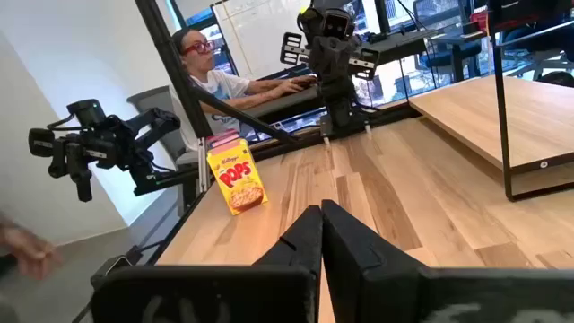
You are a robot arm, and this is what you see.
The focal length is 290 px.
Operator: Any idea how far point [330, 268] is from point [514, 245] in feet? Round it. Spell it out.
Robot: one foot
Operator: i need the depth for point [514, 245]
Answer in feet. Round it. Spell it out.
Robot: one foot
